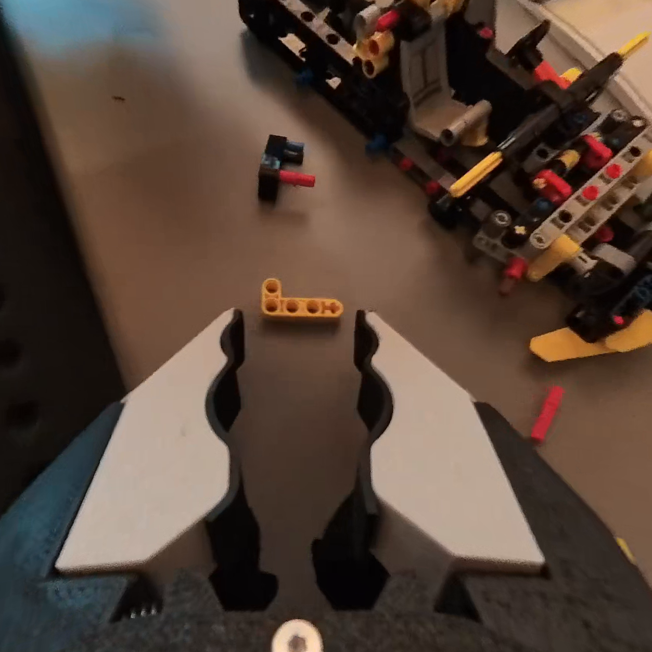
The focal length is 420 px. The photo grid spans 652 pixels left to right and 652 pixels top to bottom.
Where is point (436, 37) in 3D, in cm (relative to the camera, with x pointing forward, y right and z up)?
(18.1, 4.3, 11.3)

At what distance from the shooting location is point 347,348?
6.60 inches

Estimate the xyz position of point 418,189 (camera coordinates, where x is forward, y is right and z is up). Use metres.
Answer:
(0.199, 0.041, 0.060)

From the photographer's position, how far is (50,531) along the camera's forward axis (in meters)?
0.062

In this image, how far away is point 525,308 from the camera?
0.602 feet

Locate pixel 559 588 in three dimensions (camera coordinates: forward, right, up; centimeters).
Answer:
(5.8, 3.3, -3.8)

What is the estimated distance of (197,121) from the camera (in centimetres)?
19.9

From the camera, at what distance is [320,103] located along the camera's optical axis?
0.693ft

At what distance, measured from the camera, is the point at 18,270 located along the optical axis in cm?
14.2

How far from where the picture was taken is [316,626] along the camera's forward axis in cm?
4.9

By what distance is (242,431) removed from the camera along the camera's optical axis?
0.150 m

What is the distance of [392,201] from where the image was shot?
7.71 inches
